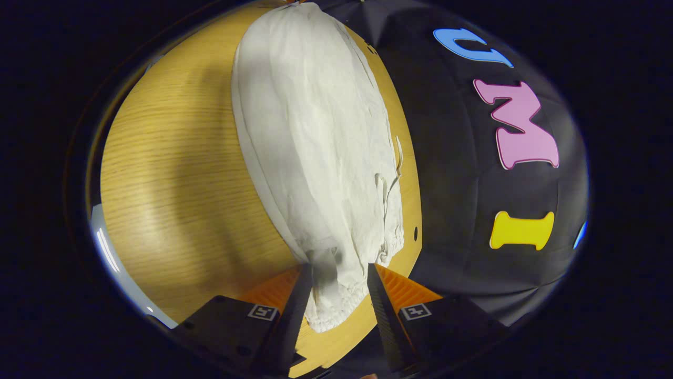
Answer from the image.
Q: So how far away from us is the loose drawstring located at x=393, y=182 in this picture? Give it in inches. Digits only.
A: 13.1
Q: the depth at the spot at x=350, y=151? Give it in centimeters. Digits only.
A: 20.4
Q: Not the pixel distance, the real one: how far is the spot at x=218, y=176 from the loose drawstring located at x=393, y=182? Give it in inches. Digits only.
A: 12.2
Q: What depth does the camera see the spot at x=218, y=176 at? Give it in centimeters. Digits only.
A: 9.2
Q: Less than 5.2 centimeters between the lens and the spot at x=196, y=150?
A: Nope.
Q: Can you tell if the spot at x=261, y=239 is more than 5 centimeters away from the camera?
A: Yep.
